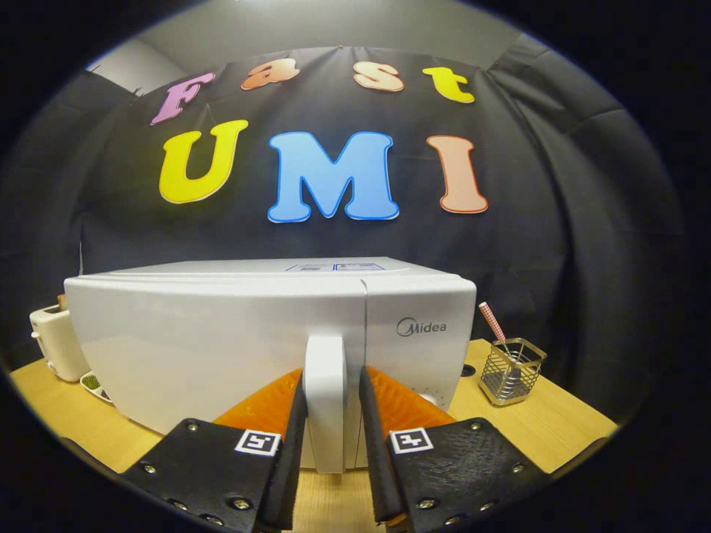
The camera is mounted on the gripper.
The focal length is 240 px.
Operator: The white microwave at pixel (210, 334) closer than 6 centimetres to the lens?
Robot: No.
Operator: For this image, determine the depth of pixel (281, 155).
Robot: ~57.6 centimetres.
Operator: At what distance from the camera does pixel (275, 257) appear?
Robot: ~58.3 centimetres.
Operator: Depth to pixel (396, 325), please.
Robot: ~13.7 centimetres.
